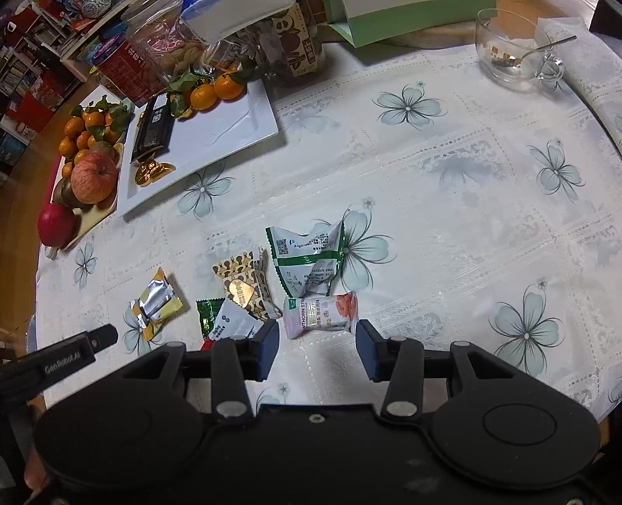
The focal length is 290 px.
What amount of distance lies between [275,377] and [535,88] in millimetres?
473

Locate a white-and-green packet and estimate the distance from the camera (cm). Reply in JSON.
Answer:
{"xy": [308, 258], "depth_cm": 22.9}

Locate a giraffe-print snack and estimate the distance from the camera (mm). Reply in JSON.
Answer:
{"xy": [244, 285], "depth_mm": 254}

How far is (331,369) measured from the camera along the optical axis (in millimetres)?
235

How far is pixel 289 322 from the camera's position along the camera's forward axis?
9.69 inches

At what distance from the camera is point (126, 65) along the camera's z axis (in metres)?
0.323

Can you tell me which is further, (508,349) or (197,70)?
(197,70)

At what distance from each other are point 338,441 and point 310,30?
37.7cm

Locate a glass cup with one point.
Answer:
(512, 46)

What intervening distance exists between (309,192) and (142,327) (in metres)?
0.247

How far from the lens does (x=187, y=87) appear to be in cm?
34.2

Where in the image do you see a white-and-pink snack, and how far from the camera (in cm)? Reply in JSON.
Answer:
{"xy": [319, 314], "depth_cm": 23.7}

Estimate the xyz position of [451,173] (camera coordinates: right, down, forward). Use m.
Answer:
(0.132, -0.081, 0.258)

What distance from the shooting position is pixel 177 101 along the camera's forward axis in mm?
349

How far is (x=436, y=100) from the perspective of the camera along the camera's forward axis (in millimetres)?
286

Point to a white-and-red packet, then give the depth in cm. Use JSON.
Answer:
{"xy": [233, 324], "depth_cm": 24.1}

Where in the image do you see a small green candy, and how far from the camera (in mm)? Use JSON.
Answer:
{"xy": [206, 310], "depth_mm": 262}

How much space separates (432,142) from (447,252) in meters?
0.121

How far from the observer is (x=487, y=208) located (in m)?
0.240

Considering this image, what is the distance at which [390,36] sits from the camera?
28.9cm

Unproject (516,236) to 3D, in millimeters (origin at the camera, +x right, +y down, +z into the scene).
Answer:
(184, -17, 226)

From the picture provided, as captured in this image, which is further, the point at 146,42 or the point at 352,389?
the point at 146,42

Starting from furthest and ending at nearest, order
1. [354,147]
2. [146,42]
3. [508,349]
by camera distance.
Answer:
1. [146,42]
2. [354,147]
3. [508,349]
